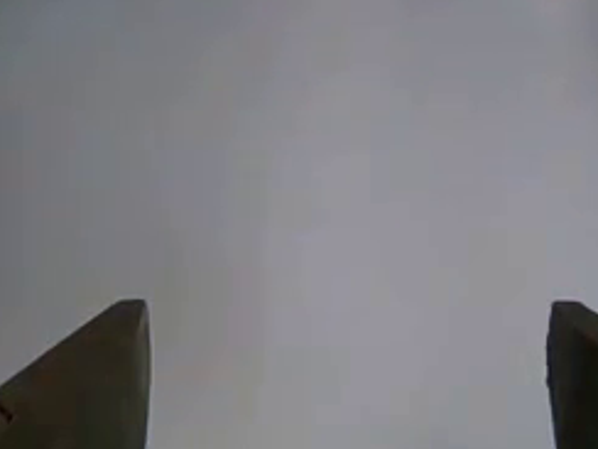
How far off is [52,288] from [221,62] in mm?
111

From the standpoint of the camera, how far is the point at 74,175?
307 mm

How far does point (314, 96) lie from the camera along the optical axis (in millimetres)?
319

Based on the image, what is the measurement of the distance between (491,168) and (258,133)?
0.099 metres

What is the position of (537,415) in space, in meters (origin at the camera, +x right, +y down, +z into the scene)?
(0.102, 0.082, 0.343)

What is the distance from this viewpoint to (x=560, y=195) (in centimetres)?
33.8

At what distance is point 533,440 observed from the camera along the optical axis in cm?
34.3

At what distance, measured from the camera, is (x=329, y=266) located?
1.065 ft

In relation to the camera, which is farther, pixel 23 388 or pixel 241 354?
pixel 241 354

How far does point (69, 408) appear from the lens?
7.2 centimetres

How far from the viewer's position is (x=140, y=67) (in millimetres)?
308

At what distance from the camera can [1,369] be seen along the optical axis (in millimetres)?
308

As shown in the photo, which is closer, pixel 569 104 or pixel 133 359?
pixel 133 359

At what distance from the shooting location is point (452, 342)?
1.098 feet

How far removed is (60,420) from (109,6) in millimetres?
262

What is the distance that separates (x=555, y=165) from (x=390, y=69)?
3.21 inches

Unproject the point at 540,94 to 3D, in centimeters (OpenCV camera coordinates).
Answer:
(10.1, -5.5, 33.4)

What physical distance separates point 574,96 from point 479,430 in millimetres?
147

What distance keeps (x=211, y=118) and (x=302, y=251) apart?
6.4 cm

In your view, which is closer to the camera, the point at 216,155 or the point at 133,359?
the point at 133,359

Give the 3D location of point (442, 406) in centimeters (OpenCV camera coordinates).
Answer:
(6.0, 7.6, 33.6)
